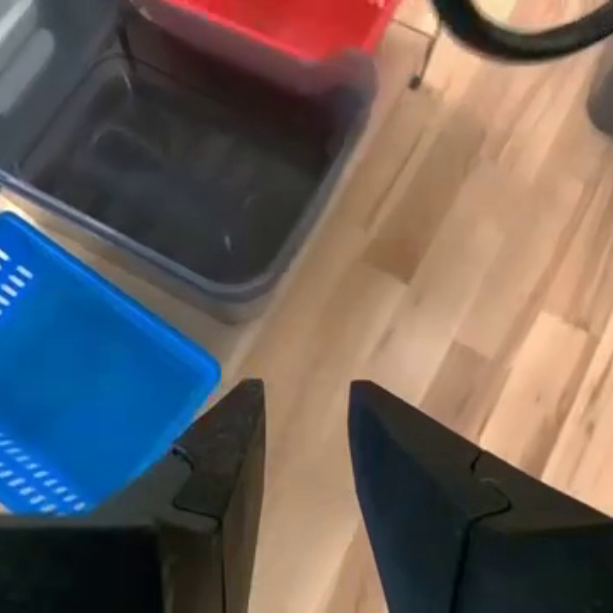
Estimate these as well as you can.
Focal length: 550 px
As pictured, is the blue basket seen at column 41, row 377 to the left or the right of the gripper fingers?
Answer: Left
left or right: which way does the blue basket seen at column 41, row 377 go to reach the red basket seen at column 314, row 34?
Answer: Right
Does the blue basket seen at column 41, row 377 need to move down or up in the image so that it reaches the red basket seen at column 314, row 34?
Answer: Up
